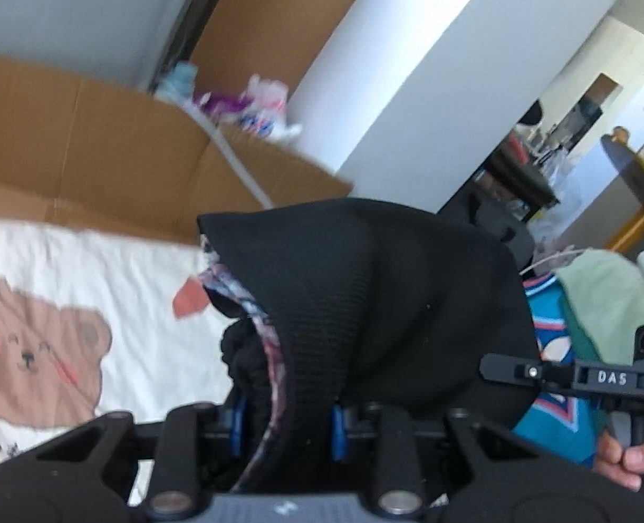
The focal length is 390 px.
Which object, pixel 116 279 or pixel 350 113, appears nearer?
pixel 116 279

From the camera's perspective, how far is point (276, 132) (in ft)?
1.927

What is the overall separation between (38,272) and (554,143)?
3.505 m

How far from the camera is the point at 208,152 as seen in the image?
0.521 metres

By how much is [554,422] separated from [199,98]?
0.749 meters

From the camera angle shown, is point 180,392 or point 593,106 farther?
point 593,106

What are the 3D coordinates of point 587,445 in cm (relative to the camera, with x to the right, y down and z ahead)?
(42.1, 26.8, 45.4)

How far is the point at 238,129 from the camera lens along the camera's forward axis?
529 millimetres

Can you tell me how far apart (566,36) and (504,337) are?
0.556m

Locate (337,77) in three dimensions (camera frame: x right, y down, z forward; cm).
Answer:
(3.3, -33.8, 66.3)

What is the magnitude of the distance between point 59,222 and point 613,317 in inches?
33.87

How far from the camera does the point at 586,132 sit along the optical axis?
100.94 inches

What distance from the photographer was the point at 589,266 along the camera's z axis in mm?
545

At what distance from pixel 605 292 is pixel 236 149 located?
0.605 m

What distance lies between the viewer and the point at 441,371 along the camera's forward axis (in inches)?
8.59

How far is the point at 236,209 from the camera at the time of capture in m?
0.592

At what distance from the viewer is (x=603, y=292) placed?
50.9cm

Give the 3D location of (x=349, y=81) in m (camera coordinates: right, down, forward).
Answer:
(0.052, -0.310, 0.627)

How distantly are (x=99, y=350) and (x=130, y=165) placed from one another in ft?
0.907

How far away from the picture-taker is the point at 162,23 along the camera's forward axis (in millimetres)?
455

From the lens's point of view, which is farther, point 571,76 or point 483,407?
point 571,76

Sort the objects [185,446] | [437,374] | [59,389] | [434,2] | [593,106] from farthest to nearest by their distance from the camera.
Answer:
[593,106], [434,2], [59,389], [437,374], [185,446]

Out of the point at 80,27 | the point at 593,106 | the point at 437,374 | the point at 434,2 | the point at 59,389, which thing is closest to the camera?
the point at 437,374
